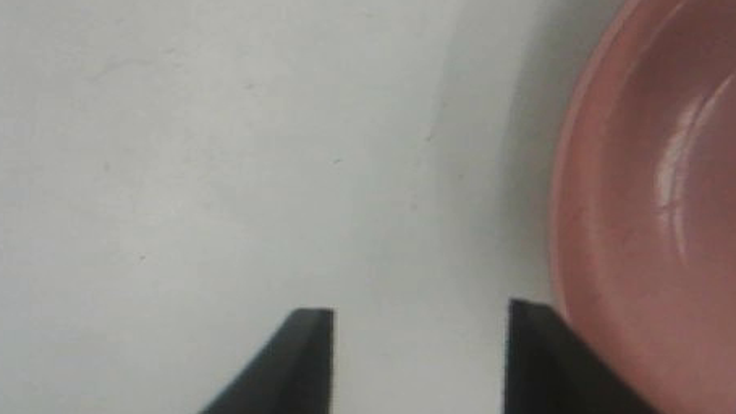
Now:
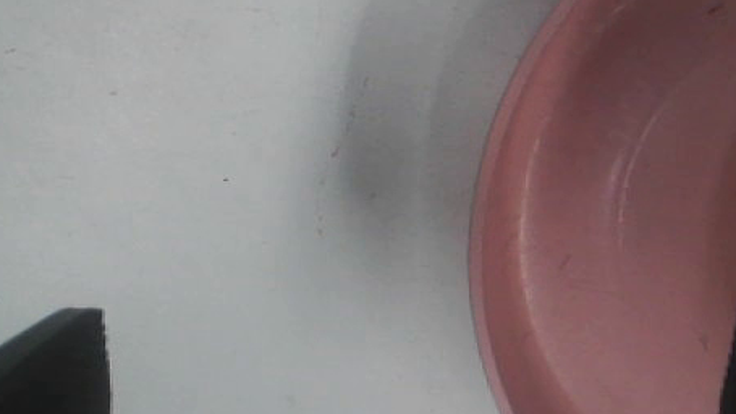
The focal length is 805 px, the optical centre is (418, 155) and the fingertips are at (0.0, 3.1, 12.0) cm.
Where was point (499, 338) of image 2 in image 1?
[571, 297]
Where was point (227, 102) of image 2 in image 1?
[342, 94]
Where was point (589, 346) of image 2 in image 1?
[649, 311]
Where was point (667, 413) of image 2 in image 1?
[719, 373]
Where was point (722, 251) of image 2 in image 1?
out of view
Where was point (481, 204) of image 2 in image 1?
[556, 177]
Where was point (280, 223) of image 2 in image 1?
[382, 200]
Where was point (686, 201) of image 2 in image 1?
out of view
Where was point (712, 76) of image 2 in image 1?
out of view
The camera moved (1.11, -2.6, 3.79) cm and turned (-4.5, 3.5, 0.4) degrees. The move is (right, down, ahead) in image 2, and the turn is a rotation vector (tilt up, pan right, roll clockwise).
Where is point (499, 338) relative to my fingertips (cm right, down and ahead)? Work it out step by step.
Same point in image 1: (571, 297)
Lens distortion: small
With the camera's turn undone = (571, 297) rotated by (4.5, -3.5, -0.4) degrees = (520, 231)
Disparity in y = 231 - 338 = -107 px
Pixels from centre = 231 - 155 = 76 px
Depth = (focal length * move down - pixels from centre * move ahead) / disparity = (805 * (-2.6) - 76 * 3.79) / (-107) = (-2093 - 288.04) / (-107) = -2381.04 / (-107) = 22.3 cm
Right of the camera = (x - centre x) * depth / focal length = (499 - 418) * 22.3 / 805 = 2.2 cm
Down from the camera = (y - centre y) * depth / focal length = (338 - 155) * 22.3 / 805 = 5.1 cm
Offset = (right, down, depth) - fingertips = (2.2, 5.1, 22.3) - (0.0, 3.1, 12.0) = (2.2, 2.0, 10.3) cm
If I closed now, would that point be between the fingertips? no
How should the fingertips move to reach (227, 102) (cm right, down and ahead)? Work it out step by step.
Same point in image 1: (342, 94)
Lens distortion: small
With the camera's turn undone = (342, 94) rotated by (4.5, -3.5, -0.4) degrees = (290, 30)
Disparity in y = 30 - 102 = -72 px
Pixels from centre = 30 - 155 = -125 px
Depth = (focal length * move down - pixels from centre * move ahead) / disparity = (805 * (-2.6) - (-125) * 3.79) / (-72) = (-2093 - (-473.75)) / (-72) = -1619.25 / (-72) = 22.5 cm
Right of the camera = (x - centre x) * depth / focal length = (227 - 418) * 22.5 / 805 = -5.3 cm
Down from the camera = (y - centre y) * depth / focal length = (102 - 155) * 22.5 / 805 = -1.5 cm
Offset = (right, down, depth) - fingertips = (-5.3, -1.5, 22.5) - (0.0, 3.1, 12.0) = (-5.3, -4.6, 10.5) cm
If I closed now, would that point be between the fingertips? no
